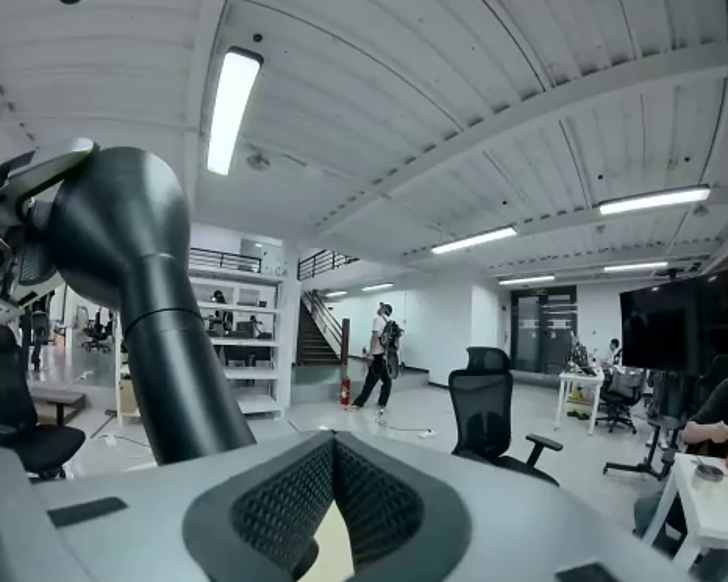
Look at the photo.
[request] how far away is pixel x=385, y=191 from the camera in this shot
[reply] The depth of pixel x=385, y=191 is 9 ft.
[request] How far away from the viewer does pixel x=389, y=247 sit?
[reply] In this image, the depth of pixel x=389, y=247 is roughly 16 ft.
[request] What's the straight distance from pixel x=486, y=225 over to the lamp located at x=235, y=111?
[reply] A string stretched from pixel x=486, y=225 to the lamp located at x=235, y=111 would measure 12 ft.
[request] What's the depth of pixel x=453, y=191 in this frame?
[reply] The distance from the camera to pixel x=453, y=191 comes out to 9 ft.
